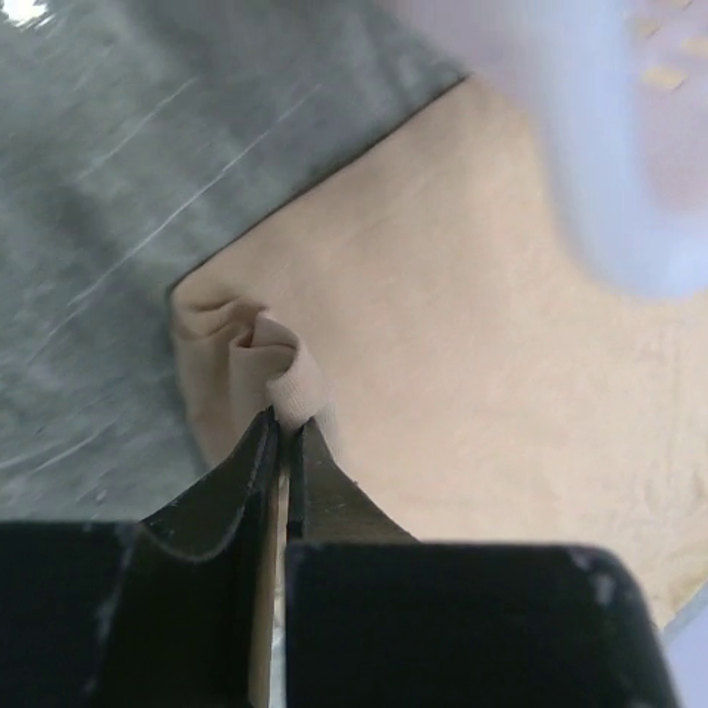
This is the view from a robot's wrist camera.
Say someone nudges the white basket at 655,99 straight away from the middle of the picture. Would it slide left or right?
right
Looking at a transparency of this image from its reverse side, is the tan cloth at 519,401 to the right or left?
left
